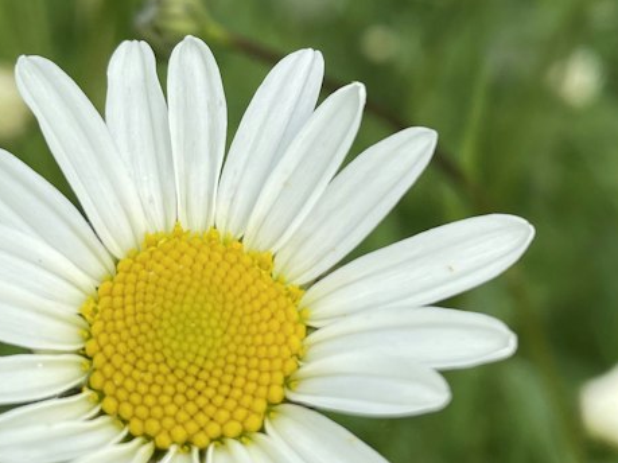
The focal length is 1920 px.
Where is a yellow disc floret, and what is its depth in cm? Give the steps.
Position in the image: (193, 339)
Endpoints: (103, 409), (275, 275)
Span in pixels = √((275 − 103)² + (409 − 275)²) = 218 px
Actual span ≈ 1.6 cm
Distance = focal length × actual span ÷ span in pixels = 1920 × 1.6 ÷ 218 = 14.1 cm
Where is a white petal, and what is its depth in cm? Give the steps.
Position in the image: (424, 268)
Endpoints: (306, 308), (532, 230)
Span in pixels = √((532 − 306)² + (308 − 230)²) = 239 px
Actual span ≈ 1.7 cm
Distance = focal length × actual span ÷ span in pixels = 1920 × 1.7 ÷ 239 = 13.7 cm
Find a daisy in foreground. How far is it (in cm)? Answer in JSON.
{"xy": [194, 318], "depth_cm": 13.9}
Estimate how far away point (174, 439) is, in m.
0.134
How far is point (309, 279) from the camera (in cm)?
14.4
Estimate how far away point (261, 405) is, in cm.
13.6
